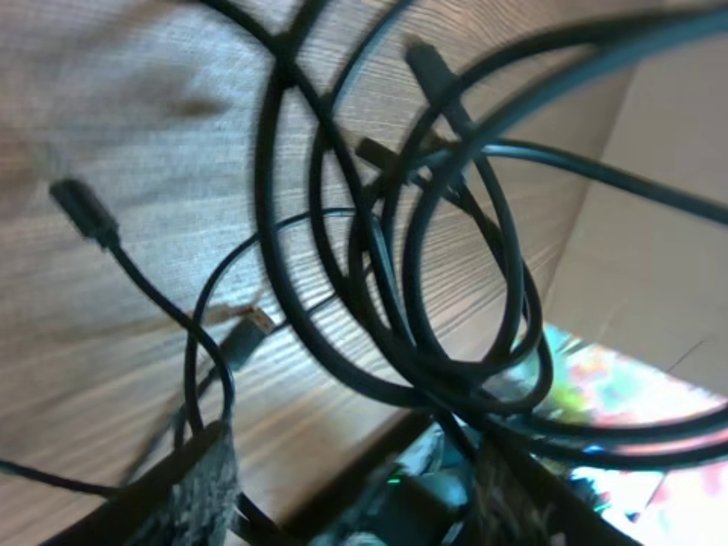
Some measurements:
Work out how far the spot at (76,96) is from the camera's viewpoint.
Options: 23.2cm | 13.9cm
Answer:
13.9cm
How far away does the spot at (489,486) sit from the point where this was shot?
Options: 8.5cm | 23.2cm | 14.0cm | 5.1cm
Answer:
8.5cm
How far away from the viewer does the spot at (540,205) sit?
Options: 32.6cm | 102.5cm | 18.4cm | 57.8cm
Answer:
57.8cm
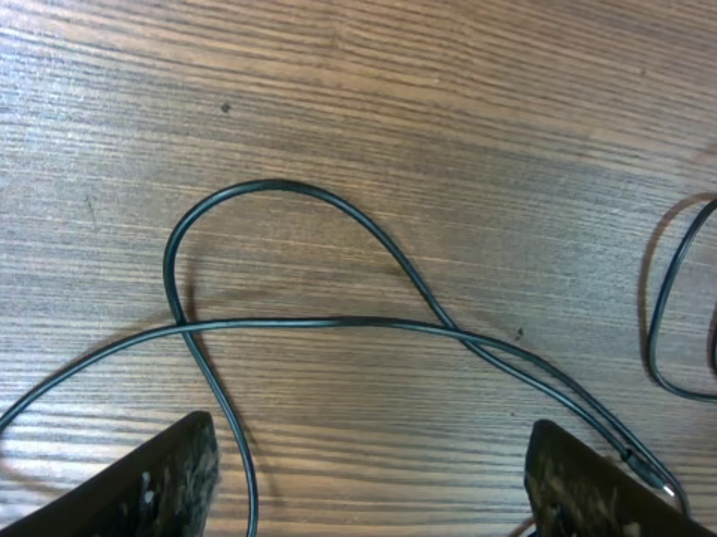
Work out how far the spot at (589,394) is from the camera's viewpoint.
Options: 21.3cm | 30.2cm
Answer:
21.3cm
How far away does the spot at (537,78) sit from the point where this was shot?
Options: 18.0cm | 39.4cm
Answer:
18.0cm
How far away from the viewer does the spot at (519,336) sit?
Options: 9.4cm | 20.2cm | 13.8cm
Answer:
20.2cm
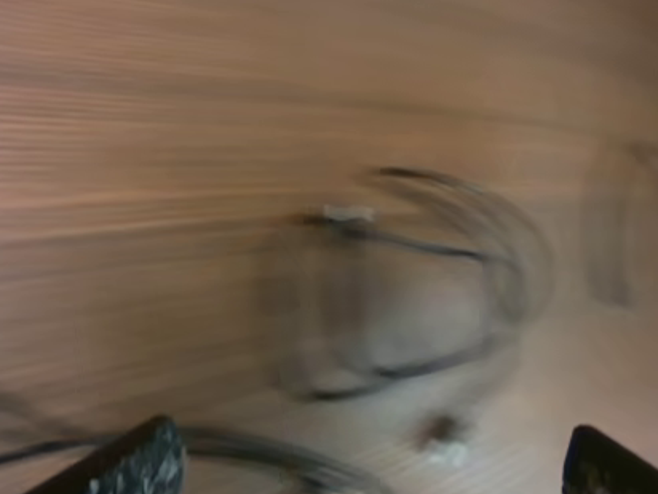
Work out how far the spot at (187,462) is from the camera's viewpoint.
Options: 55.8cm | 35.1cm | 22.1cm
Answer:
22.1cm
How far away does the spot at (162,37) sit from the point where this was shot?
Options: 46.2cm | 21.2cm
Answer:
21.2cm
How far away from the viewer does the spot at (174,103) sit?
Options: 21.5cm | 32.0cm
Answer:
21.5cm
